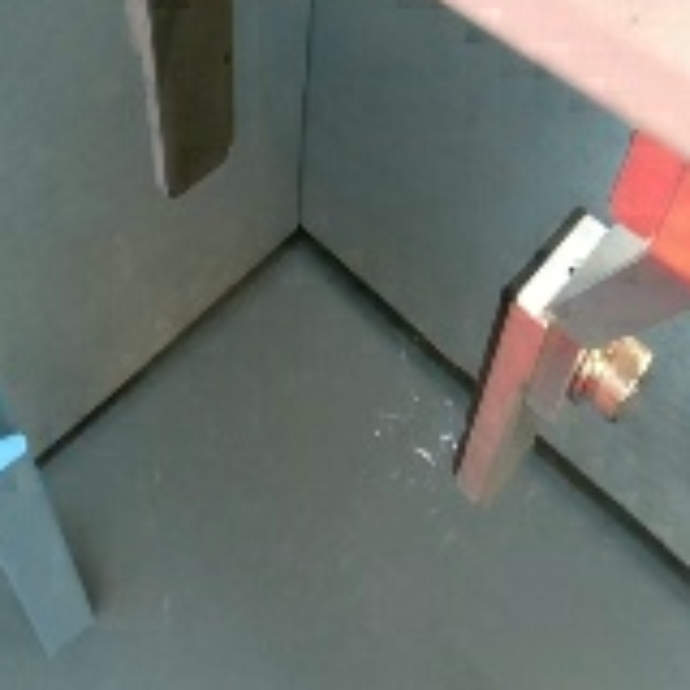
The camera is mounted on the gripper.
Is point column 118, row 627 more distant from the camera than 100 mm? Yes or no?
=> yes
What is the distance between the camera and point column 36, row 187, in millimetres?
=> 324 mm or so.
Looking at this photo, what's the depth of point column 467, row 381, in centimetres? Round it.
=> Around 37 cm.
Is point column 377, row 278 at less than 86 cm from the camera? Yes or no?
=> yes
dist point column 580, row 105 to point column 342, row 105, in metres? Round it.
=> I'd say 0.13 m.
